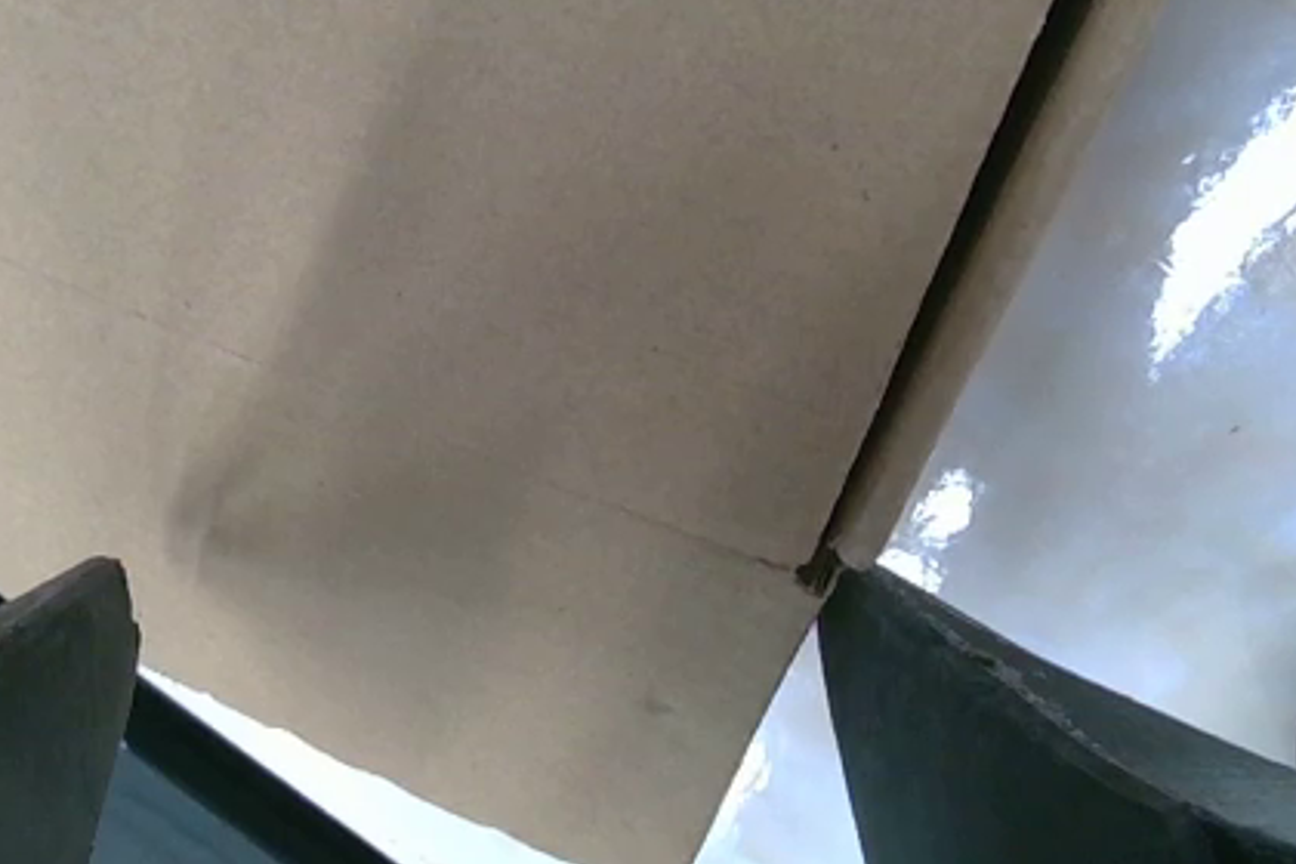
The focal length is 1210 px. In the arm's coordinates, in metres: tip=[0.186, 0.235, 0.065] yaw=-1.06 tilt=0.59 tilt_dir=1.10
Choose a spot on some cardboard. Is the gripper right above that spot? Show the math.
Cardboard: at (340, 146)
Spot straight below the gripper: (478, 581)
Error right in the image: about -0.015 m
Error up in the image: about 0.052 m
Image right, in the arm's axes = (cos(yaw), sin(yaw)) = (cos(-1.06), sin(-1.06)) = (0.489, -0.872)
Image up, in the arm's axes = (-sin(yaw), cos(yaw)) = (0.872, 0.489)
Move = error right * image right + error up * image up = -0.015 * (0.489, -0.872) + 0.052 * (0.872, 0.489) = (0.038, 0.039) m
Goal = tip + move = (0.186, 0.235) + (0.038, 0.039) = (0.224, 0.274) m
Distance to move = sqrt(0.038^2 + 0.039^2) = 0.054 m
Lined up (within 0.02 m)? 0.054 >= 0.02, so no
